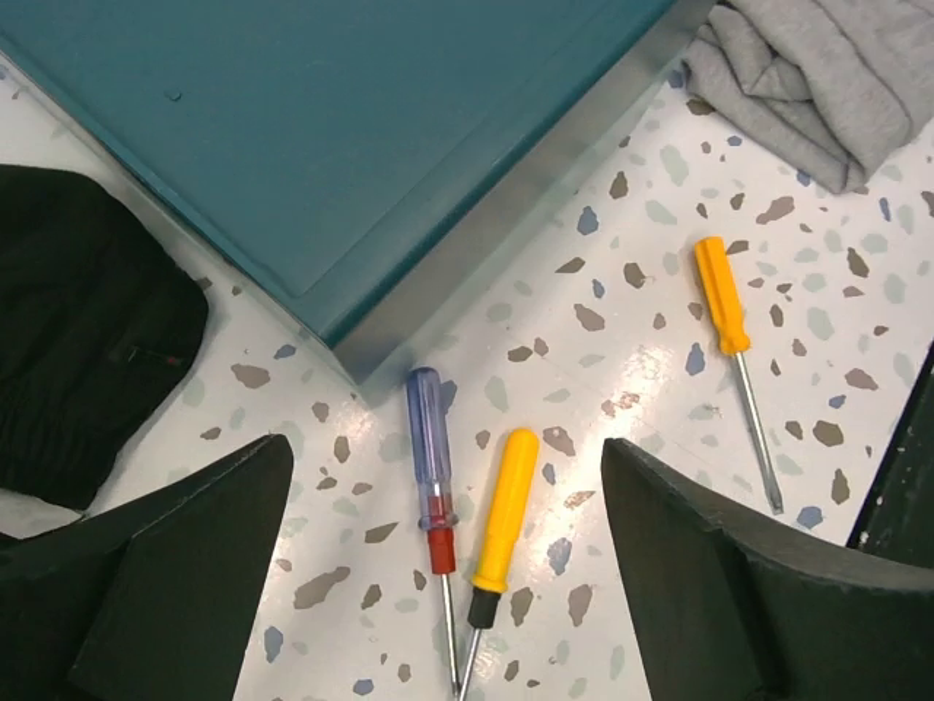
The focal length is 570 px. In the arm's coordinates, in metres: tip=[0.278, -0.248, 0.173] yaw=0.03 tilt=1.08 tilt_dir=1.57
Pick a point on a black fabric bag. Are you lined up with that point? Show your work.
Black fabric bag: pixel (102, 314)
Spot straight below the gripper: (438, 471)
Offset right in the image ≈ -0.161 m
Offset up in the image ≈ 0.071 m
Image right, in the arm's axes = (cos(yaw), sin(yaw)) = (cos(0.03), sin(0.03)) = (1.000, 0.030)
Image up, in the arm's axes = (-sin(yaw), cos(yaw)) = (-0.030, 1.000)
Move = offset right × image right + offset up × image up = -0.161 × (1.000, 0.030) + 0.071 × (-0.030, 1.000) = (-0.163, 0.066) m
Target = tip + move = (0.278, -0.248) + (-0.163, 0.066) = (0.115, -0.182) m
Length of the move = √((-0.163)² + 0.066²) = 0.176 m
Lined up (within 0.02 m)? 0.176 ≥ 0.02, so no
